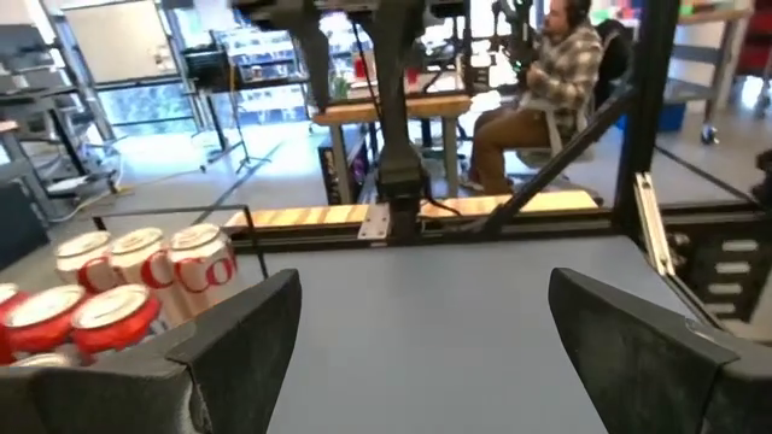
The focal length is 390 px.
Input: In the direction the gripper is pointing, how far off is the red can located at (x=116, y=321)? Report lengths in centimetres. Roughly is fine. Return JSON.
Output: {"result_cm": 17}
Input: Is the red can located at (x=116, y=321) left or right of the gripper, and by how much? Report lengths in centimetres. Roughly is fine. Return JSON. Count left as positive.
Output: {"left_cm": 23}
